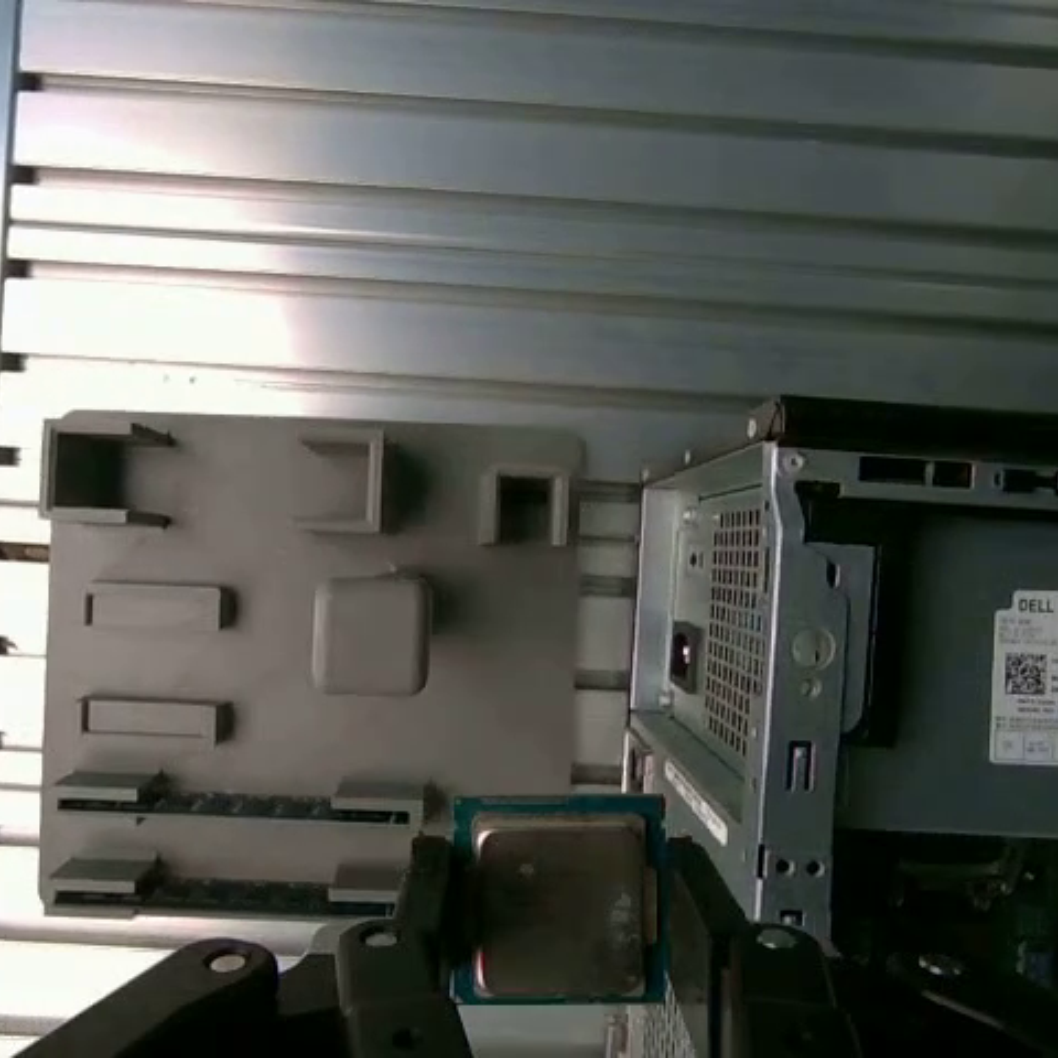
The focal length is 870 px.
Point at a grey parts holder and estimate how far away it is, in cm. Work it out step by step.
Pixel: (294, 651)
Opposite edges: (46, 662), (573, 671)
Apparent size = √((573 - 46)² + (671 - 662)²) = 527 px
Physical size ≈ 21.7 cm
Depth = focal length · physical size / apparent size = 870 · 21.7 / 527 = 35.8 cm
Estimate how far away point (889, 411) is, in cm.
19.9
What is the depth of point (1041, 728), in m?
0.211
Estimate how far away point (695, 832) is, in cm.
24.8
